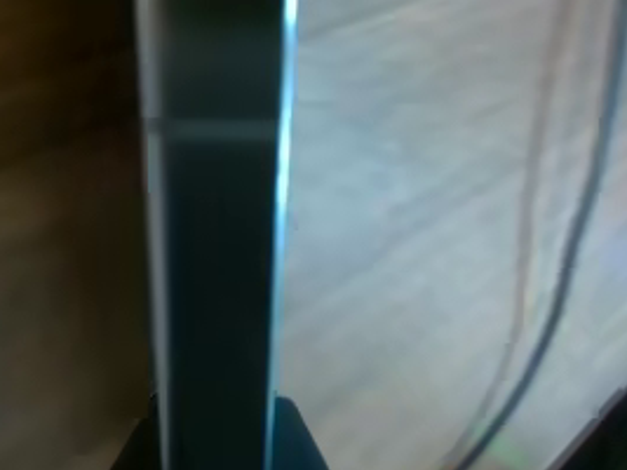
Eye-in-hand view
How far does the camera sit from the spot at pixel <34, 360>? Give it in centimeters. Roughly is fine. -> 12 centimeters
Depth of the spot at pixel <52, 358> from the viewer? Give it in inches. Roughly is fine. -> 5 inches
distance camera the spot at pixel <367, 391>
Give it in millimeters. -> 216 millimeters
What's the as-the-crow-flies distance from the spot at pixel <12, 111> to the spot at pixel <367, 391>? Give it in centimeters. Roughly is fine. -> 15 centimeters
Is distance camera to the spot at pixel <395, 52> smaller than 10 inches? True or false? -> true
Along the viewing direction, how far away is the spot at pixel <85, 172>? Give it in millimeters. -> 108 millimeters
